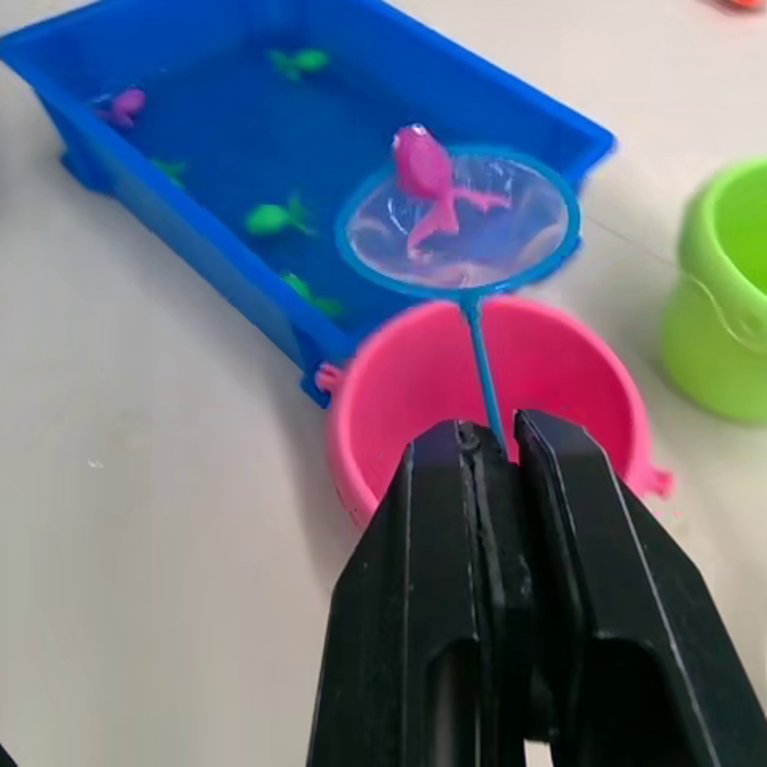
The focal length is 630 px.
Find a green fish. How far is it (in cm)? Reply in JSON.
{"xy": [293, 64], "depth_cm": 43.4}
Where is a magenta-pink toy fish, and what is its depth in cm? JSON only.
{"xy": [421, 158], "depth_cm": 19.7}
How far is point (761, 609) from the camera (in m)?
0.270
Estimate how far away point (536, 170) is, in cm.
20.5
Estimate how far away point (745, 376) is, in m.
0.294
